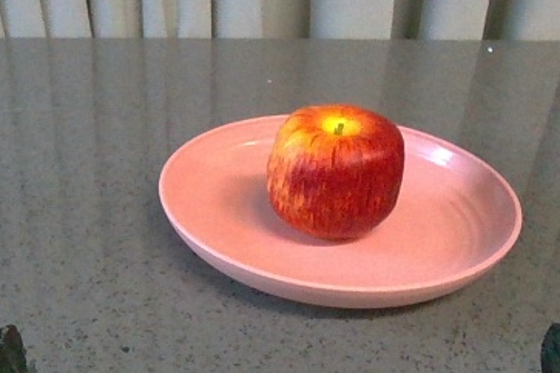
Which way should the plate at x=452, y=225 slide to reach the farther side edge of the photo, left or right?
Left
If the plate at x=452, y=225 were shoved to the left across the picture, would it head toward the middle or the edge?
The middle
